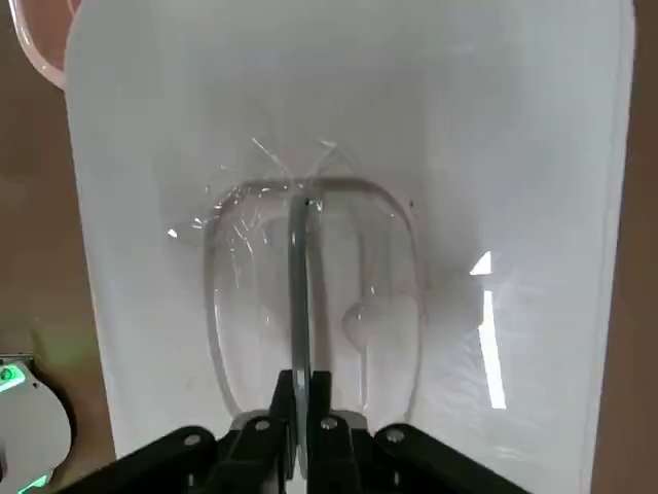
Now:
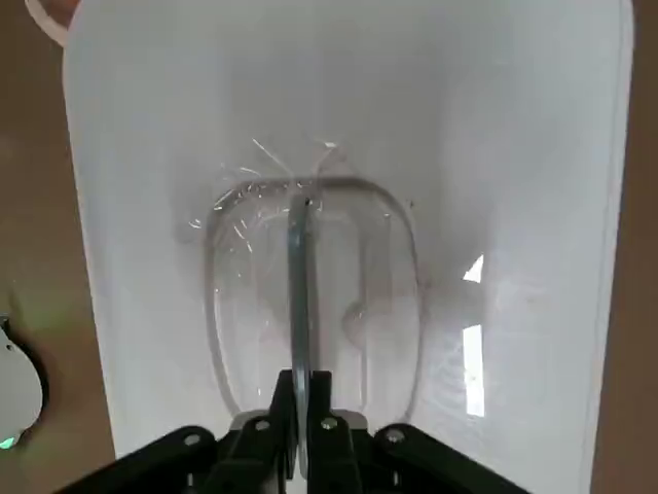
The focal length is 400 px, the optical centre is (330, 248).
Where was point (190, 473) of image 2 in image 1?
on the gripper
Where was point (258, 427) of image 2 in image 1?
on the gripper
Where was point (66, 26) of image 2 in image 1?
[61, 66]
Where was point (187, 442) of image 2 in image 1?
on the gripper
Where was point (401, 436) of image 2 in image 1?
on the gripper
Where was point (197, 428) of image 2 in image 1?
on the gripper
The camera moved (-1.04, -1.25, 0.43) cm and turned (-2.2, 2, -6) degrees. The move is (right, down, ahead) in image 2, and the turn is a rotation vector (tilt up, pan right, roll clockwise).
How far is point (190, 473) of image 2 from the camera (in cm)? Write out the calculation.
Same point in image 1: it moves with the camera, so can't triangulate
Depth ~ 9.8 cm
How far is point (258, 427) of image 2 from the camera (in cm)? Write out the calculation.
Same point in image 1: it moves with the camera, so can't triangulate
Depth ~ 10.8 cm
